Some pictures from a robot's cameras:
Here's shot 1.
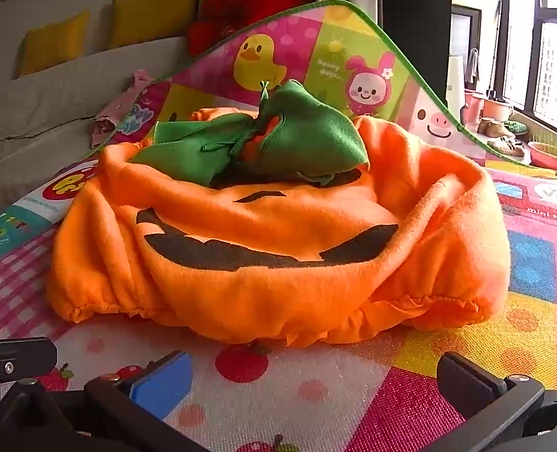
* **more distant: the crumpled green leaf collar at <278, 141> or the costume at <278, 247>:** the crumpled green leaf collar
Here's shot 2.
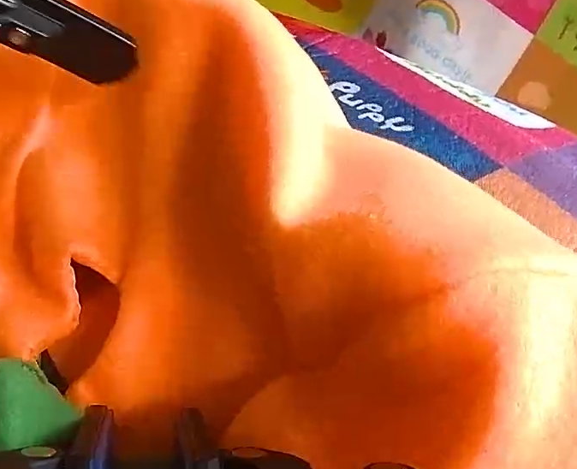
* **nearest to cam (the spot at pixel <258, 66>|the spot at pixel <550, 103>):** the spot at pixel <258, 66>
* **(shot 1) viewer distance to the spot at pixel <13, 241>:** 14.1 inches
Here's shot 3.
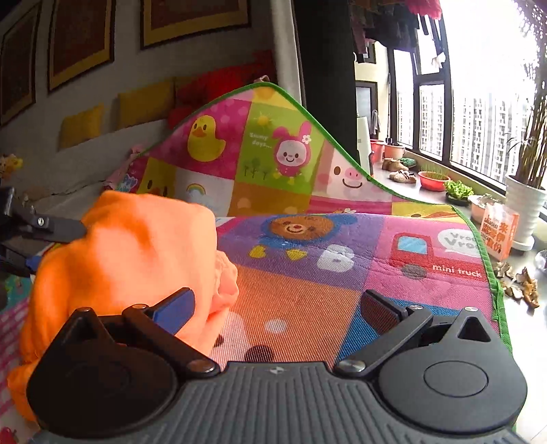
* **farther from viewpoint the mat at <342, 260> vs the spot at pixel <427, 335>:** the mat at <342, 260>
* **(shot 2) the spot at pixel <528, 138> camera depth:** 14.8 inches
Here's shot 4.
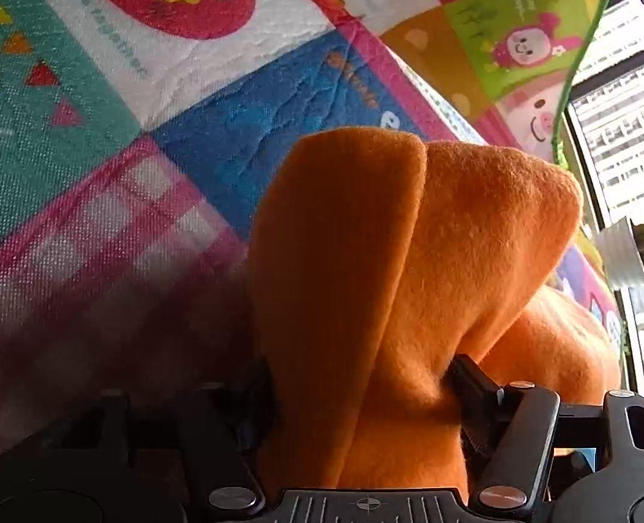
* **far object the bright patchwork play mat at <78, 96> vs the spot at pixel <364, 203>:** the bright patchwork play mat at <78, 96>
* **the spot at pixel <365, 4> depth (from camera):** 21.1 inches
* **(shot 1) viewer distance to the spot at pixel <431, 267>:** 7.3 inches
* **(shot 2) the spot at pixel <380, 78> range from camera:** 16.1 inches
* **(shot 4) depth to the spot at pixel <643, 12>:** 86.9 inches
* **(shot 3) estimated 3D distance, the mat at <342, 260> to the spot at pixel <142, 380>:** 9.4 inches
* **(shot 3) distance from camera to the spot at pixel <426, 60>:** 81.6 inches
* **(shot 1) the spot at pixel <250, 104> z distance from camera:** 28.6 inches
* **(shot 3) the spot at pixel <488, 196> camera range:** 59.7 inches
